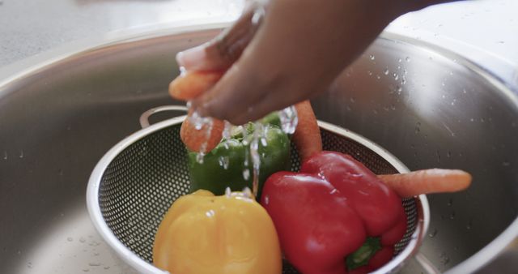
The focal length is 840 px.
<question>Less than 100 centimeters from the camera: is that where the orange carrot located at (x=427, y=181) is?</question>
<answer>Yes</answer>
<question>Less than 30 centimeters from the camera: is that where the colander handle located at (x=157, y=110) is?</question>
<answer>No</answer>
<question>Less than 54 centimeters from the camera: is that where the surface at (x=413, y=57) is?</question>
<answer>No</answer>
